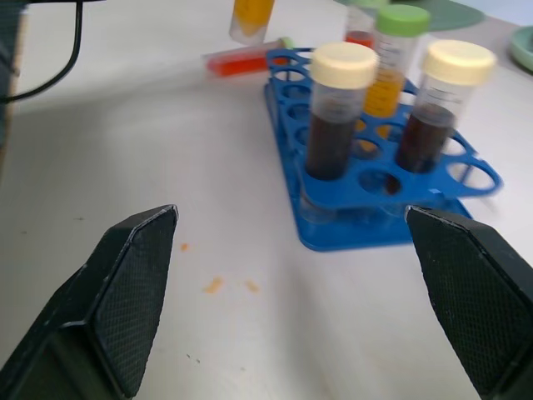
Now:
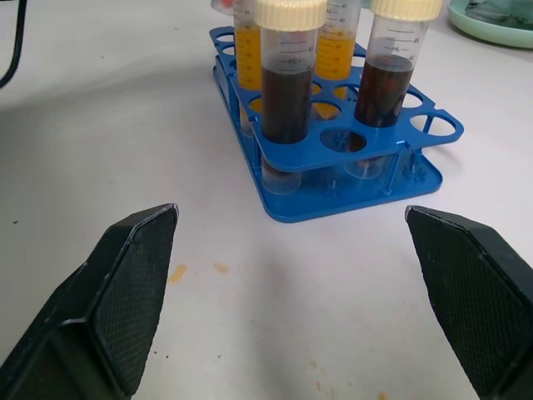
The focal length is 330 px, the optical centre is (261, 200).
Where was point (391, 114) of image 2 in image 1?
[430, 161]
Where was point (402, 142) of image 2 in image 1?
[438, 192]
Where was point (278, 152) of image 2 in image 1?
[317, 188]
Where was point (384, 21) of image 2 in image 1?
[431, 79]
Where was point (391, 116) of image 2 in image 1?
[429, 163]
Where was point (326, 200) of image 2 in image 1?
[357, 234]
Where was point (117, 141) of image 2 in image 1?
[171, 151]
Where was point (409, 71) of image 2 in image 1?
[451, 126]
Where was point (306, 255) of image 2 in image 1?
[331, 285]
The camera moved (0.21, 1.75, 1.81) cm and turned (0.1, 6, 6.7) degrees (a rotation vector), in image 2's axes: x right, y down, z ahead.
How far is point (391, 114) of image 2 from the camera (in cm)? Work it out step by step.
Match in image 1: (430, 161)
Lens distortion: small
Without the rotation = (430, 161) rotated by (-0.1, -6, -6.7) degrees = (383, 147)
Parallax in y = 147 - 114 = 33 px
Pixels from centre = 147 - 200 = -53 px
Depth = (focal length × move down - pixels from centre × move ahead) / parallax = (330 × 1.75 - (-53) × 1.81) / 33 = (577.5 - (-95.93)) / 33 = 673.43 / 33 = 20.4 cm
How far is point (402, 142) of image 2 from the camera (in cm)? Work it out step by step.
Match in image 1: (438, 192)
Lens distortion: small
Without the rotation = (438, 192) rotated by (-0.1, -6, -6.7) degrees = (394, 175)
Parallax in y = 175 - 142 = 33 px
Pixels from centre = 175 - 200 = -25 px
Depth = (focal length × move down - pixels from centre × move ahead) / parallax = (330 × 1.75 - (-25) × 1.81) / 33 = (577.5 - (-45.25)) / 33 = 622.75 / 33 = 18.9 cm
